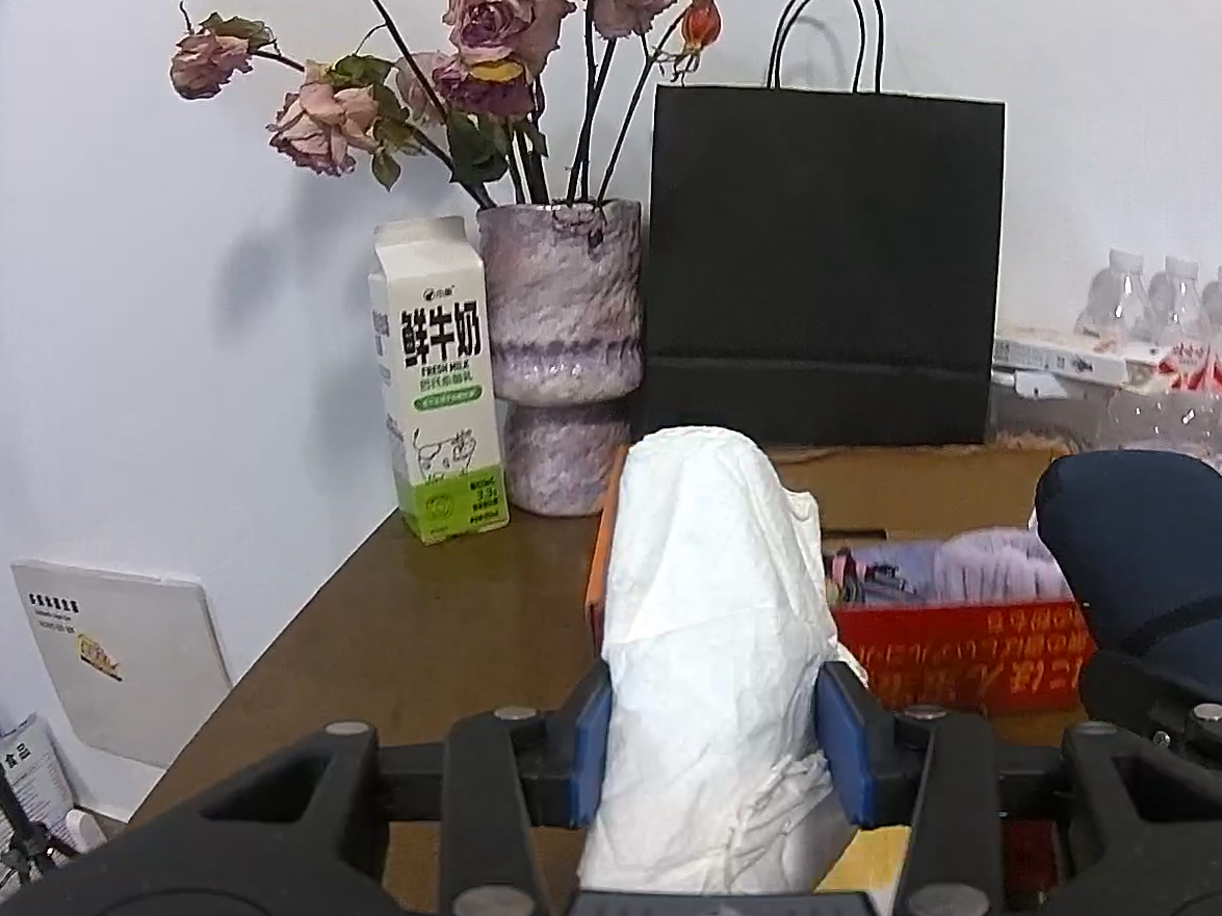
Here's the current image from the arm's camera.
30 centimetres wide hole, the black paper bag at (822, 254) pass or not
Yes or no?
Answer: yes
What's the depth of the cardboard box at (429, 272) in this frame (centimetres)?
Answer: 49.9 centimetres
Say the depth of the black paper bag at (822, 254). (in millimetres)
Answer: 532 millimetres
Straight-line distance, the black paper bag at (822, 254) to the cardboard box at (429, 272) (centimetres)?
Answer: 27.7 centimetres
